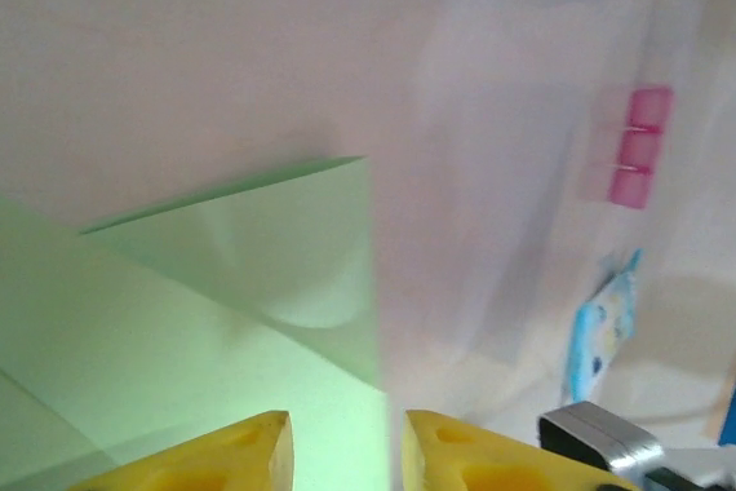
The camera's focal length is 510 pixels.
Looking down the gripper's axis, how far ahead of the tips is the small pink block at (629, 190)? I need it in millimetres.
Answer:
approx. 290 millimetres
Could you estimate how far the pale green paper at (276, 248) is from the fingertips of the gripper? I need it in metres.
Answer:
approx. 0.041 metres
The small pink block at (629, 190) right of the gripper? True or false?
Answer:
true
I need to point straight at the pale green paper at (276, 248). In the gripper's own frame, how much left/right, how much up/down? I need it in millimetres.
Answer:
left: 15 millimetres; up: 24 millimetres
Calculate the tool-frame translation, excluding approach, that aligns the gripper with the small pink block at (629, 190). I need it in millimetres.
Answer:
right: 213 millimetres; down: 53 millimetres
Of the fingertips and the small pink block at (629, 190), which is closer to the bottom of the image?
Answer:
the fingertips
